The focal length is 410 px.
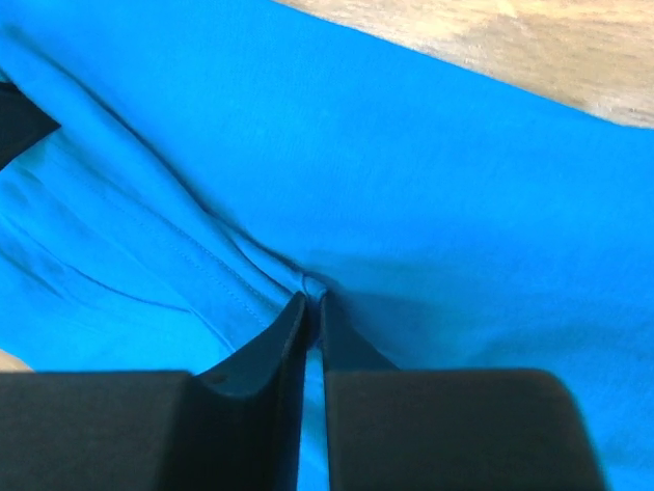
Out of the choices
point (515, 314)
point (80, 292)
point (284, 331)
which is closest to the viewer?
point (284, 331)

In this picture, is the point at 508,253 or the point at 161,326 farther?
the point at 161,326

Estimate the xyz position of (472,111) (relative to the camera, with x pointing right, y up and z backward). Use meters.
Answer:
(0.042, 0.039, -0.119)

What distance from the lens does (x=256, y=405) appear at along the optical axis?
0.143 ft

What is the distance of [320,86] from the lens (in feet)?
0.443

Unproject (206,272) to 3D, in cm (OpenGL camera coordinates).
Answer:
(-4.9, -1.1, -16.6)

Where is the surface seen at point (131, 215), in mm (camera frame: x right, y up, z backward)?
(-83, 13, -173)

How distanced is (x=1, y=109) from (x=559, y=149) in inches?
7.98

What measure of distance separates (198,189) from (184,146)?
0.057 feet

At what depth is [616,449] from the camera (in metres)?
0.121

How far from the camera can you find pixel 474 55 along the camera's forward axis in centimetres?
11.5

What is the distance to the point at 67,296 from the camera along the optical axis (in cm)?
20.1

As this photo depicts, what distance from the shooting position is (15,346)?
218 millimetres

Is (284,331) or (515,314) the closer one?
(284,331)

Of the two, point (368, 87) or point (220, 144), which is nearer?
point (368, 87)

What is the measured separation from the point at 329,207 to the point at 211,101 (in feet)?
0.200

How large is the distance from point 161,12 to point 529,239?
0.495 ft

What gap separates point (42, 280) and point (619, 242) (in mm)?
243

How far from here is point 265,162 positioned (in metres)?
0.149

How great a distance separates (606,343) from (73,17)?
226mm

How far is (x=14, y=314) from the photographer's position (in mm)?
214

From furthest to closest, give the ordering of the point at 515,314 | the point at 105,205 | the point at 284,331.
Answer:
the point at 105,205, the point at 515,314, the point at 284,331

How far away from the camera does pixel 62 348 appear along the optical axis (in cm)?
20.7
